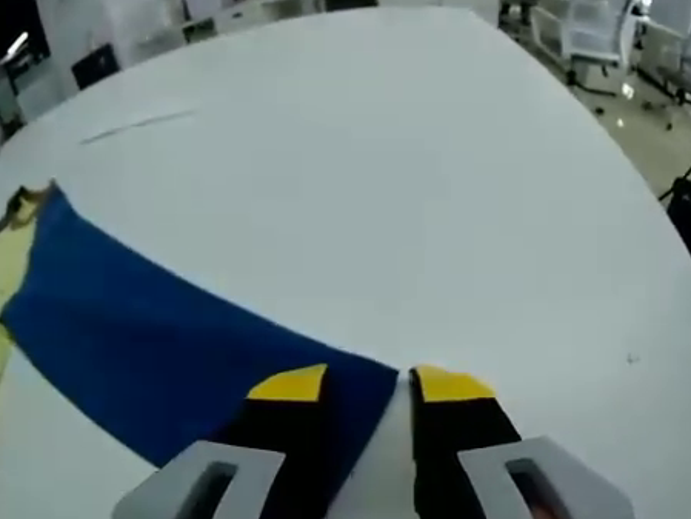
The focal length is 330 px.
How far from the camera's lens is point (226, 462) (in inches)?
2.30

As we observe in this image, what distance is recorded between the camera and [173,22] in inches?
71.49

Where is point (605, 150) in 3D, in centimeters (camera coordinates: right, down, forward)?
(21.7, -8.6, 19.7)

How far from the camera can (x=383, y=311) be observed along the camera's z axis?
149 mm

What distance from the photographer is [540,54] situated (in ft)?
7.271

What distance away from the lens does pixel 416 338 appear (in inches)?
5.42

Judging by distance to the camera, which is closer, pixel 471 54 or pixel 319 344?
pixel 319 344

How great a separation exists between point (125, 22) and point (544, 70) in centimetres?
319.0

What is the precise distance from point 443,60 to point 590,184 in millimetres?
270

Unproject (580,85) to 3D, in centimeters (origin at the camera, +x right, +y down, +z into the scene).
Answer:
(176.4, -127.2, 171.7)

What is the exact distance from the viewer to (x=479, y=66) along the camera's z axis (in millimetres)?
327

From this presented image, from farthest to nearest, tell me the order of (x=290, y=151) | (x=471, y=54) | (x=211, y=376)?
1. (x=471, y=54)
2. (x=290, y=151)
3. (x=211, y=376)

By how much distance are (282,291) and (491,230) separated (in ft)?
0.385

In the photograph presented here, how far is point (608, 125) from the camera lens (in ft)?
4.713

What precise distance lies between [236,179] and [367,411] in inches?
7.52

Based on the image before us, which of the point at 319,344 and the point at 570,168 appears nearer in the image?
the point at 319,344

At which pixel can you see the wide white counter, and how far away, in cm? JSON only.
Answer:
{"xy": [391, 148], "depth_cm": 23.0}

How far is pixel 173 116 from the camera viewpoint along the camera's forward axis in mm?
363
